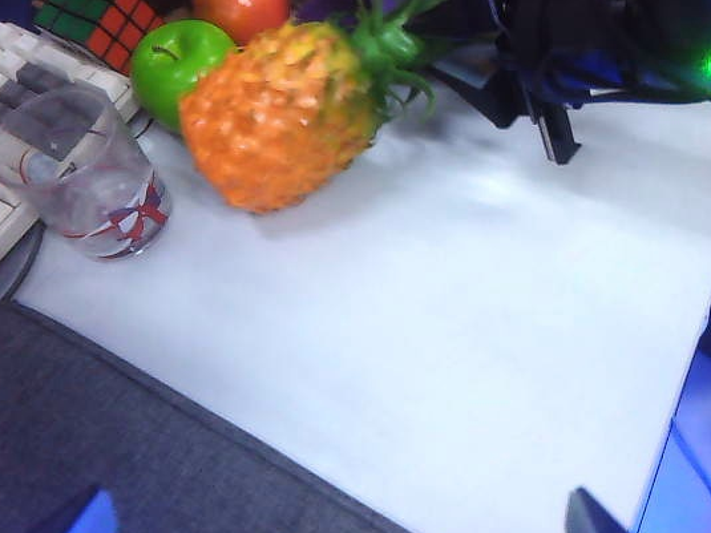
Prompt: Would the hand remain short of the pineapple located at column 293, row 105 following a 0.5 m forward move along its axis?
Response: Nope.

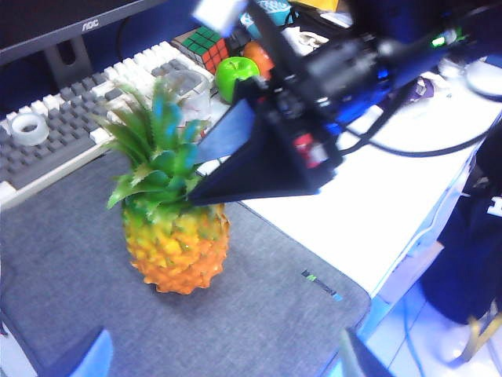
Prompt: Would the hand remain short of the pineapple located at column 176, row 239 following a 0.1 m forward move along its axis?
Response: Yep.

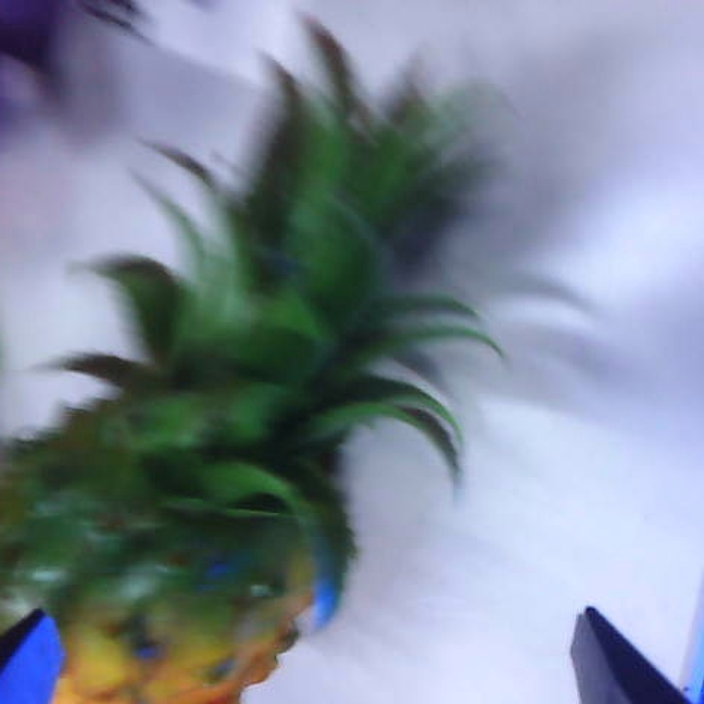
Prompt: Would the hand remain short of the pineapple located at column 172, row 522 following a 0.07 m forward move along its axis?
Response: Nope.

